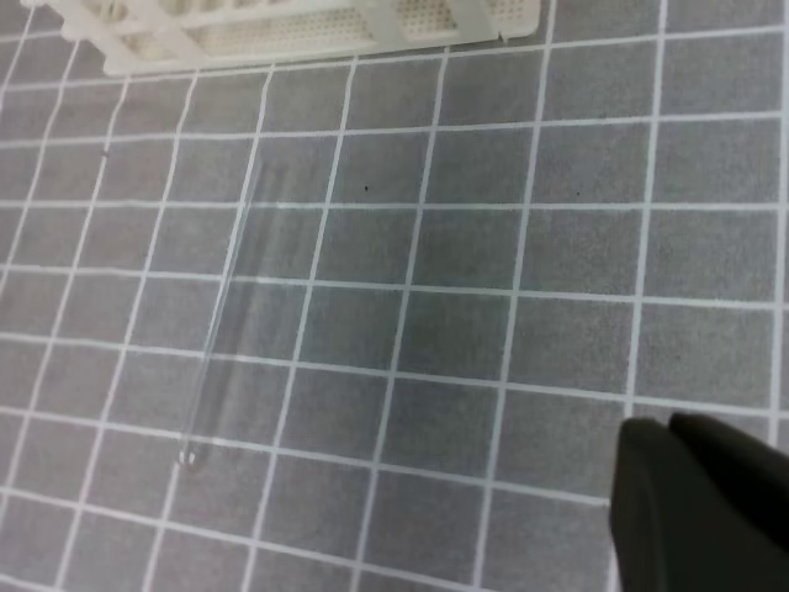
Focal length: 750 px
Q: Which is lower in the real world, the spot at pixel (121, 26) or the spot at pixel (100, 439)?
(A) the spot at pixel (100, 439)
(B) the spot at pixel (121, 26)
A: (A) the spot at pixel (100, 439)
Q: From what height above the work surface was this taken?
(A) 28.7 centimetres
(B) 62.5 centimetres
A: (A) 28.7 centimetres
